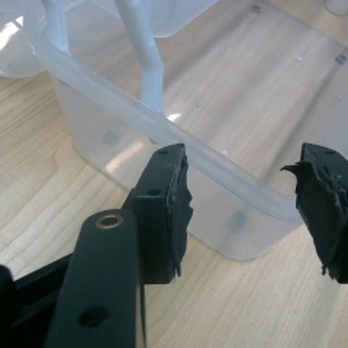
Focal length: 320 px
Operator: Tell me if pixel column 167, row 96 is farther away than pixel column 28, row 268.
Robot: Yes
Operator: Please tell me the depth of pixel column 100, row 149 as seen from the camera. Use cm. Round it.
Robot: Looking through the camera, pixel column 100, row 149 is about 22 cm away.
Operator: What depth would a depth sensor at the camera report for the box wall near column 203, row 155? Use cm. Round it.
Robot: Measured from the camera, the box wall near column 203, row 155 is 14 cm away.
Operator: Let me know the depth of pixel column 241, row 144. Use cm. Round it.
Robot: Judging by eye, pixel column 241, row 144 is 27 cm from the camera.
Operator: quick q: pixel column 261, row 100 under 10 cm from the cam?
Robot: No
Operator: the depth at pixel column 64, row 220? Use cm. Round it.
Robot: Measured from the camera, pixel column 64, row 220 is 22 cm away.
